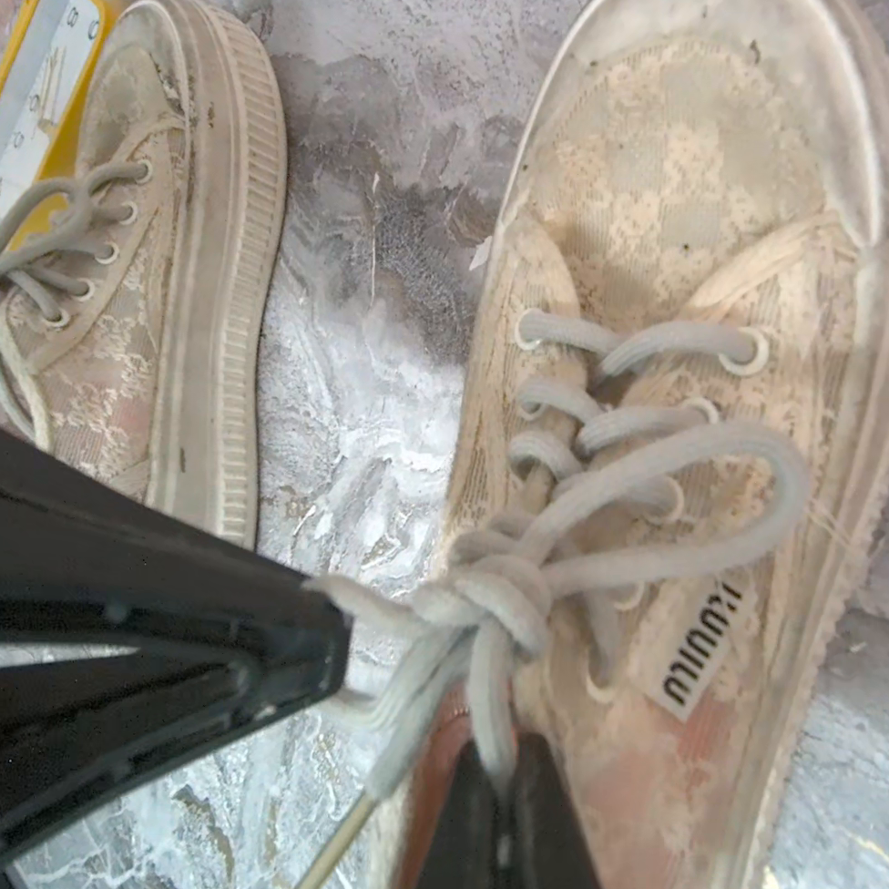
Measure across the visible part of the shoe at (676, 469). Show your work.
Physical size ≈ 8.0 cm
Edge pixels: (463, 402), (872, 532)
Size in pixels = sqrt((872 - 463)^2 + (532 - 402)^2) = 429 px
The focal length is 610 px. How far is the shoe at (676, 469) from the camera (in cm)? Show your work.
Distance = focal length * physical size / size in pixels = 610 * 8.0 / 429 = 11.4 cm
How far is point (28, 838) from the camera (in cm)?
7.5
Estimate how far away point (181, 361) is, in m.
0.230
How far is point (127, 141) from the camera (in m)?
0.235
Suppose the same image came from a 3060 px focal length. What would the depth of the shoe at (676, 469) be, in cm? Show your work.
Distance = focal length * physical size / size in pixels = 3060 * 8.0 / 429 = 57.1 cm
